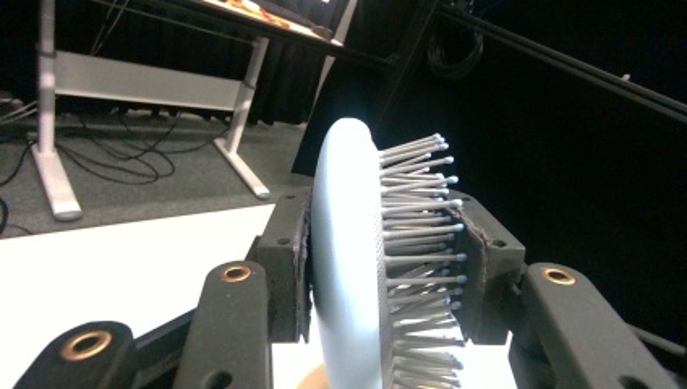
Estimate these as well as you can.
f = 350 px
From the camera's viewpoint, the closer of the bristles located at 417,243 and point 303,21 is the bristles located at 417,243.
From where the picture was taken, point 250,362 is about 5.2 centimetres away.
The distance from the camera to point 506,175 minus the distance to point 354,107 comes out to -26.6 centimetres.
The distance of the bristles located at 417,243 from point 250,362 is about 5.8 centimetres.
